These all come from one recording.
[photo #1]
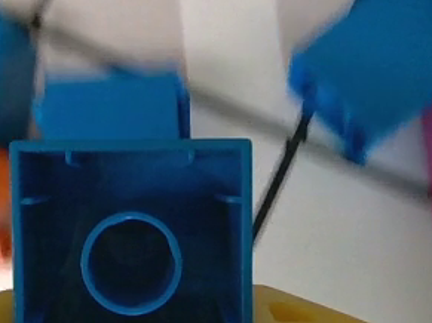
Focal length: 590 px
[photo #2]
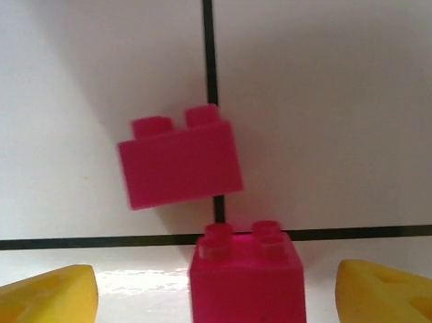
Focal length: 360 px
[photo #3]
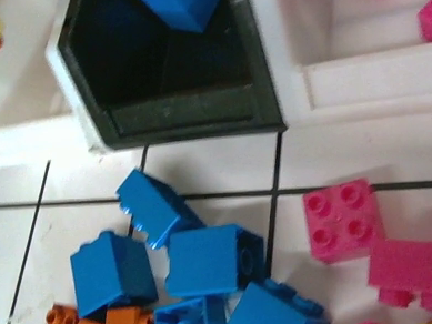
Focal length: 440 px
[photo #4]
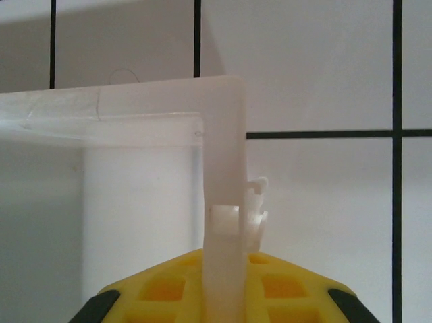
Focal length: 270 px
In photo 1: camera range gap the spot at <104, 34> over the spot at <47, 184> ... 12.1 cm.
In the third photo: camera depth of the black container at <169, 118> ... 24.7 cm.
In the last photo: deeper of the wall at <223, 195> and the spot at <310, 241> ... The spot at <310, 241>.
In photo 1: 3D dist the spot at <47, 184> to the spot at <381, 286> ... 12.7 cm.
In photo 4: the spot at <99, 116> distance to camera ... 7.3 cm.
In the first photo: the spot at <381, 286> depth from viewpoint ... 17.7 cm.
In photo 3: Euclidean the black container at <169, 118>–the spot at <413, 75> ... 12.8 cm.
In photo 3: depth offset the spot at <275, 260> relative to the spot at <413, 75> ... 4.6 cm.
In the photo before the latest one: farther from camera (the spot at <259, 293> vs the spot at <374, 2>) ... The spot at <374, 2>.
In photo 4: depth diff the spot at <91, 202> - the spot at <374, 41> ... 3.3 cm.
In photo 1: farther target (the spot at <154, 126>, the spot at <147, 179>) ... The spot at <154, 126>.
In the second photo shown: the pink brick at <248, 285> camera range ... 9.6 cm.
